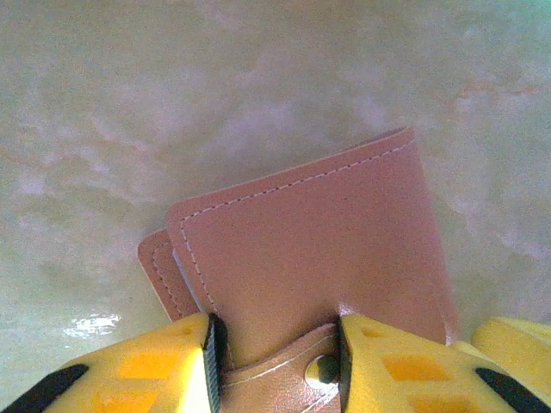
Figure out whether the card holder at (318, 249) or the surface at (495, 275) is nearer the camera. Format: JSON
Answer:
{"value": "card holder at (318, 249)"}
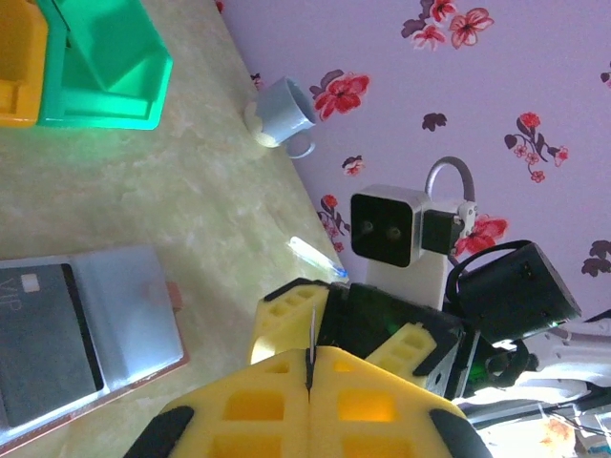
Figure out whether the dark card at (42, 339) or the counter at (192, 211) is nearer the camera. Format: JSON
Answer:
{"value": "dark card"}
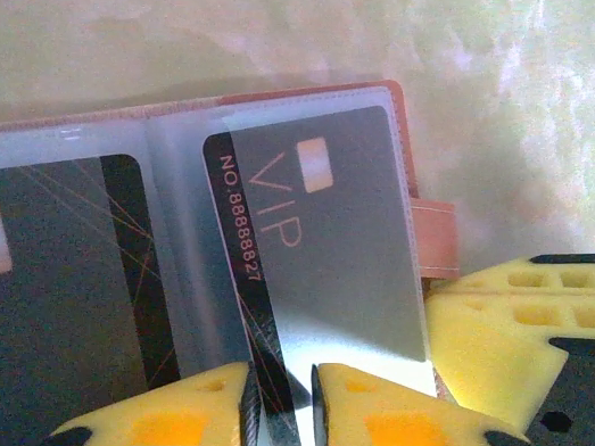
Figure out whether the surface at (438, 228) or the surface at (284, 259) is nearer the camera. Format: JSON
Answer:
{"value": "surface at (284, 259)"}
